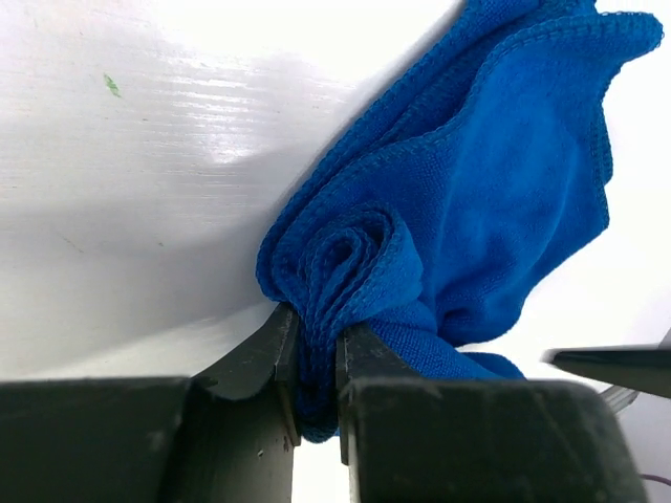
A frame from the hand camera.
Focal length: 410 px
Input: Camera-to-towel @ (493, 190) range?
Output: 16.6 cm
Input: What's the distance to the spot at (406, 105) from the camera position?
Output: 13.6 cm
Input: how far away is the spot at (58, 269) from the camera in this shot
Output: 10.9 cm
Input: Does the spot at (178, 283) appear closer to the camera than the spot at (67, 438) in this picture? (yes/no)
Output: No
